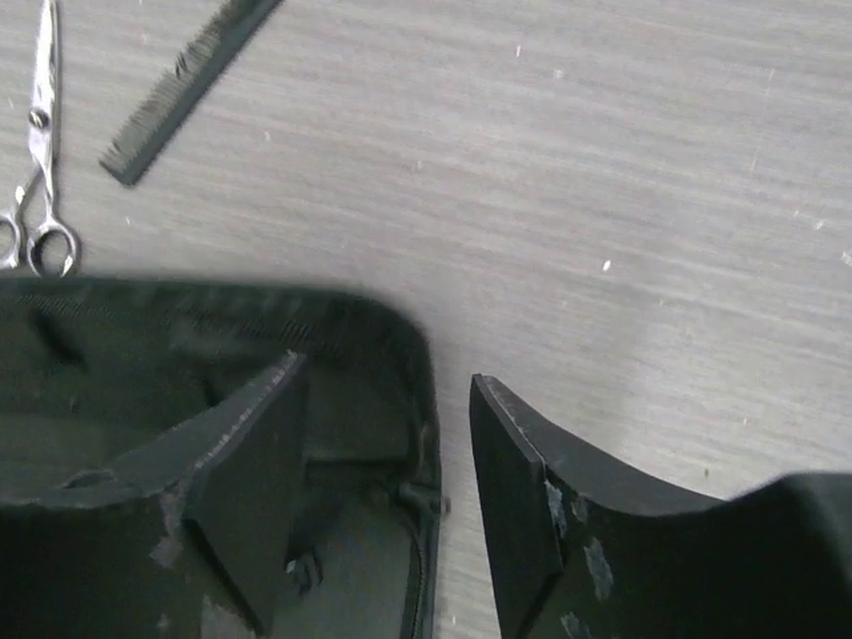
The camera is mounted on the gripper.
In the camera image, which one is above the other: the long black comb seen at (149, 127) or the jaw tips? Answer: the long black comb seen at (149, 127)
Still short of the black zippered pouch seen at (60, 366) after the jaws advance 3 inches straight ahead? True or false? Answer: false
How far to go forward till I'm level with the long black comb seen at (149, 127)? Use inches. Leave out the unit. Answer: 6.6
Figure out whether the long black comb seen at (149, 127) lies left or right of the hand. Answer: left
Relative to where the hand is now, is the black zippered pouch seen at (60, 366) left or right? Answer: left
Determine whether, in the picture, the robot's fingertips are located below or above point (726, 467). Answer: above
